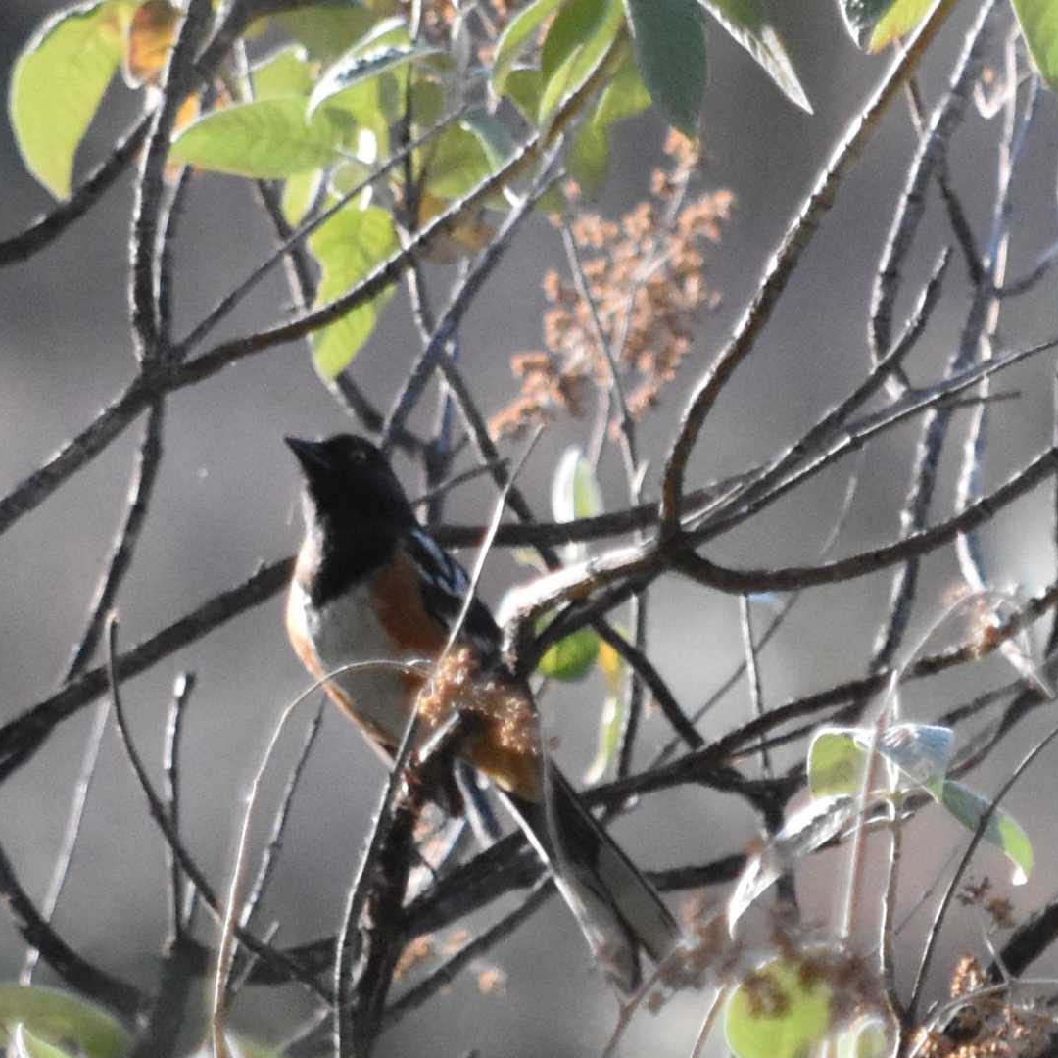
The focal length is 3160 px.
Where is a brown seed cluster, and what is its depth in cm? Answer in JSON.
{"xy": [624, 301], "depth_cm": 98.4}
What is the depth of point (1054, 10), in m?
0.67
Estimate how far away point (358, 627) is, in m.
1.27
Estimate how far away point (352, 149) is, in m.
0.86
